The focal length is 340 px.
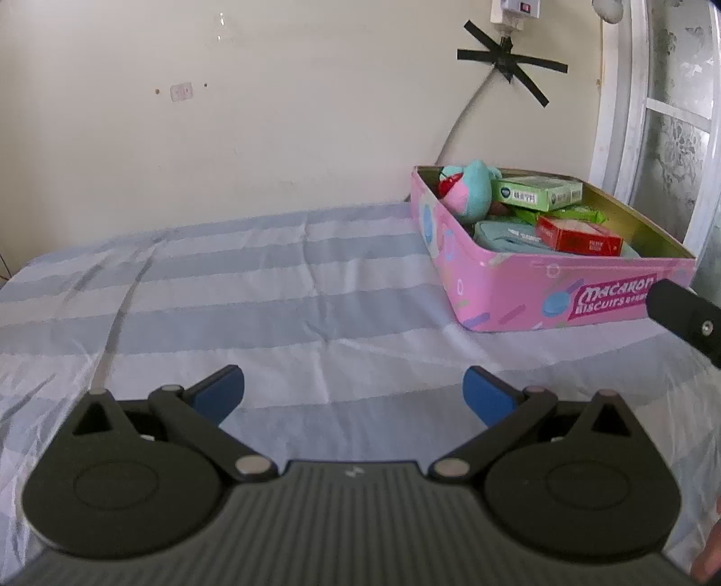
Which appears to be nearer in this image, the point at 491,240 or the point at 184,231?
the point at 491,240

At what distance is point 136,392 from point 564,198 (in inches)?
18.29

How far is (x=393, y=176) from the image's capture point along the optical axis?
495mm

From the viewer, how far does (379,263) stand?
34.6cm

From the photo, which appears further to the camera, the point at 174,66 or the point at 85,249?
the point at 85,249

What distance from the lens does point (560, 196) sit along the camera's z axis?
0.315 meters

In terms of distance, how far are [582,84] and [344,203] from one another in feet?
1.678

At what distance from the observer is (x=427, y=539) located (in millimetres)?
42

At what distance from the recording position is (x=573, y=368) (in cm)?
21.2

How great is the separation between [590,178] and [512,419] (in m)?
0.690

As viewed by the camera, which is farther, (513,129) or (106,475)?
(513,129)

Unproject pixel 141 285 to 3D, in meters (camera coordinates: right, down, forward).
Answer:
(-0.247, -0.010, 0.336)

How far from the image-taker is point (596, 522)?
0.119 feet

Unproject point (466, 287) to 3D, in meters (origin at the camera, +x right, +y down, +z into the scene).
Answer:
(0.086, -0.005, 0.246)

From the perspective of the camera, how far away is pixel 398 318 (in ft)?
0.895

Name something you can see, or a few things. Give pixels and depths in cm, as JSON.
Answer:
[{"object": "bed sheet", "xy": [271, 293], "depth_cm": 31.1}, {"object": "pink Macaron biscuit tin", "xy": [518, 289], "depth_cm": 22.8}, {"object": "green box", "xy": [536, 192], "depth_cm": 30.7}, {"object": "red box", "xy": [581, 237], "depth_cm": 26.4}]

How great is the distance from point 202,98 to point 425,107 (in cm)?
32.4

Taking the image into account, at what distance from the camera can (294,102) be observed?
40.9 cm
